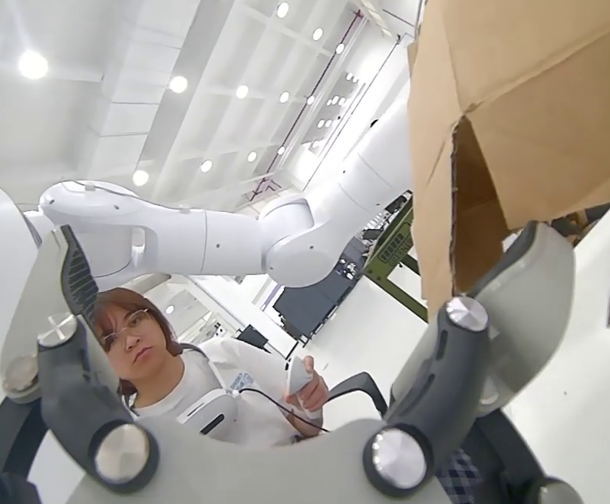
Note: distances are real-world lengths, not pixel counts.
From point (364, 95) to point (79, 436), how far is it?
733.9cm

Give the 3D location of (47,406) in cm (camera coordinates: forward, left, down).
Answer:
(6.7, 4.8, 2.9)

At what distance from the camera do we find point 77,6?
125.16 inches

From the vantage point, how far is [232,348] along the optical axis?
2.922 ft

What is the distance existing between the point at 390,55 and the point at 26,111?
5.782m

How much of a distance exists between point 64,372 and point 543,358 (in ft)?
0.347

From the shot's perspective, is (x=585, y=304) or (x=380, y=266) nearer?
(x=585, y=304)

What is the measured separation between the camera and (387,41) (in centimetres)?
632.8

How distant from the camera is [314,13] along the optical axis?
5829 mm

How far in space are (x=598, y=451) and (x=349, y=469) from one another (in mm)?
339

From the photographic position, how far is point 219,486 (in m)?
0.059

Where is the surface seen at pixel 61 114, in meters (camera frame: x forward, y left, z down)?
(3.746, 2.770, -1.523)

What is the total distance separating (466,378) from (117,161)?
536.3 cm

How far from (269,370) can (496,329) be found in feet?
2.673

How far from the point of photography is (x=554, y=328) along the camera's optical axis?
0.292 feet

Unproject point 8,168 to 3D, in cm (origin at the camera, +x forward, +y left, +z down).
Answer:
(365.0, 328.4, -88.6)

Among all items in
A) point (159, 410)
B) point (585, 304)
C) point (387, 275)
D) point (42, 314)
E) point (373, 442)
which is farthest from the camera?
point (387, 275)

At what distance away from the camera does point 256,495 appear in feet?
0.191

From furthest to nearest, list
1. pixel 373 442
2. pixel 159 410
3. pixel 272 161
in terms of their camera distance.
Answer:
1. pixel 272 161
2. pixel 159 410
3. pixel 373 442

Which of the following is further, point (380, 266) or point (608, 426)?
point (380, 266)

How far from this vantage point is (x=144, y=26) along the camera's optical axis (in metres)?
3.747

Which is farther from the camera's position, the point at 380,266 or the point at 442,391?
the point at 380,266

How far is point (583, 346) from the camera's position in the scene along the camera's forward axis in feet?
1.231
